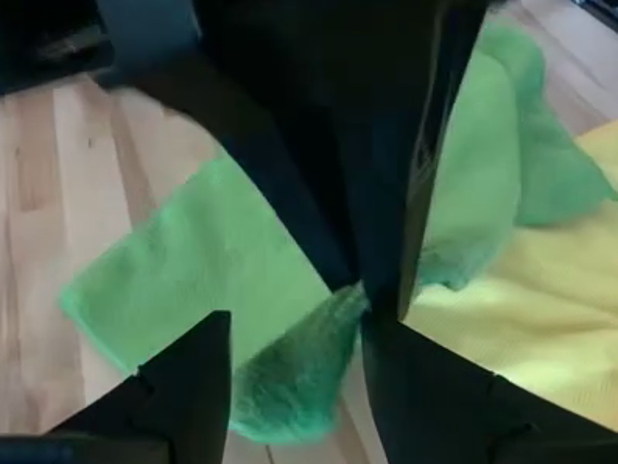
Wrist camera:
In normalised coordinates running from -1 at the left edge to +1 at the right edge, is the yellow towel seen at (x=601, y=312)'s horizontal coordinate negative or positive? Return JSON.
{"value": "positive"}

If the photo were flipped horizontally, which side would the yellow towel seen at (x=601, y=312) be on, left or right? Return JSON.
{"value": "left"}

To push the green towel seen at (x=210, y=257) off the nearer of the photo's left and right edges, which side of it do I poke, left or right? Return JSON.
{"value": "right"}

